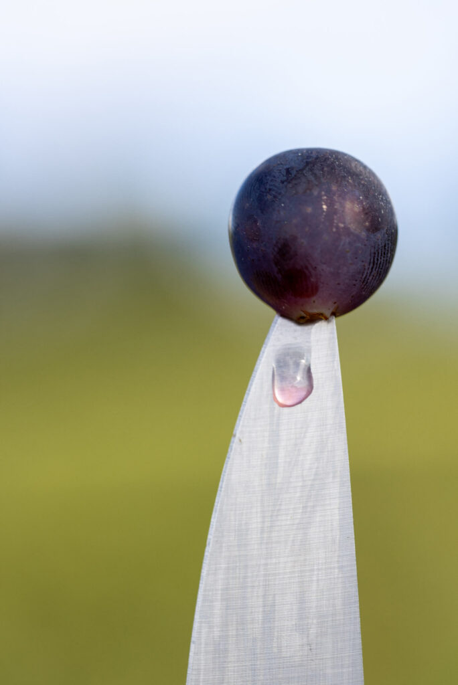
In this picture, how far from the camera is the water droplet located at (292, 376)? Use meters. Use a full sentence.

The camera sees the water droplet located at (292, 376) at a depth of 0.115 m.

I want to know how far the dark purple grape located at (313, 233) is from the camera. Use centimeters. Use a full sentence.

Along the camera's viewing axis, the dark purple grape located at (313, 233) is 10.7 cm out.

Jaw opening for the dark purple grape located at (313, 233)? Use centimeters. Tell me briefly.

The dark purple grape located at (313, 233) measures 1.7 cm across.

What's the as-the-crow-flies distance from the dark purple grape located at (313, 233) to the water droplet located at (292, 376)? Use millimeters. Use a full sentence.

The 3D distance between the dark purple grape located at (313, 233) and the water droplet located at (292, 376) comes to 17 mm.

